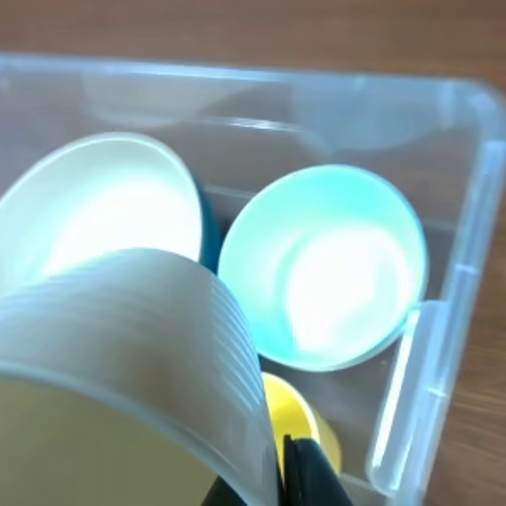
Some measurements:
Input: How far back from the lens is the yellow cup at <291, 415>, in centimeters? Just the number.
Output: 26.2
